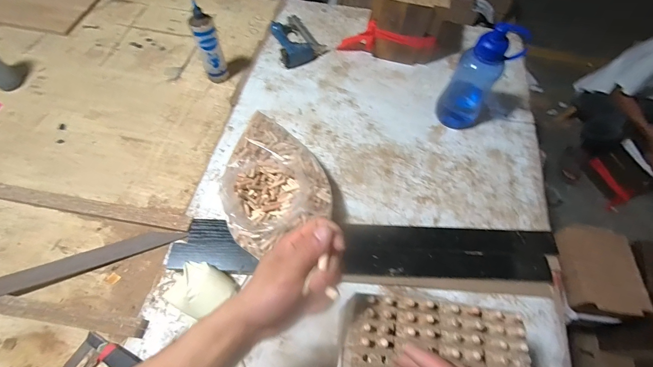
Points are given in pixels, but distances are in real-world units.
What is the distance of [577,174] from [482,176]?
1.353m

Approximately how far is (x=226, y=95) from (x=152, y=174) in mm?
286

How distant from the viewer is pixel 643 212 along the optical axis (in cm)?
154.8

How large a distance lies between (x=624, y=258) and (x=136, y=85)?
4.982ft

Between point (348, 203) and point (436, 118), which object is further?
point (436, 118)

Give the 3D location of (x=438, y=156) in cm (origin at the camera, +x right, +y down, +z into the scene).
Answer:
(28.1, -6.8, 78.3)

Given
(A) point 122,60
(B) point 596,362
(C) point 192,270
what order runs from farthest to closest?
(B) point 596,362
(A) point 122,60
(C) point 192,270

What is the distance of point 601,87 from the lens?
4.906ft

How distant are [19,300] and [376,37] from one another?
0.995 m

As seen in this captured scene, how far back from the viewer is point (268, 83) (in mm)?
888

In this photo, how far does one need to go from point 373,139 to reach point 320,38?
1.357ft

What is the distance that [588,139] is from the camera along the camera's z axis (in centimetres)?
161.9

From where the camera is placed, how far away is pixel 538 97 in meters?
2.062

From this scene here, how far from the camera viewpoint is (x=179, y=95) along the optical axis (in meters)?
0.855

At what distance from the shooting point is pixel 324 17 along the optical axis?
1.044 meters

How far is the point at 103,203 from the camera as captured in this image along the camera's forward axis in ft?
2.216

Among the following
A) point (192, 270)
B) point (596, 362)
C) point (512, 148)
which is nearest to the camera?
point (192, 270)

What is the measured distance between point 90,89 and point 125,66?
113mm

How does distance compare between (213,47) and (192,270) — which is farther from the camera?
(213,47)

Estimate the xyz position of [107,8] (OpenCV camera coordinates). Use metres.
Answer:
(-0.698, -0.556, 0.988)

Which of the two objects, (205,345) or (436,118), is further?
(436,118)

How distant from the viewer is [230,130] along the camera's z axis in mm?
805

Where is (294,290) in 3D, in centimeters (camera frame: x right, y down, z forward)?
(-3.0, 9.8, 28.3)
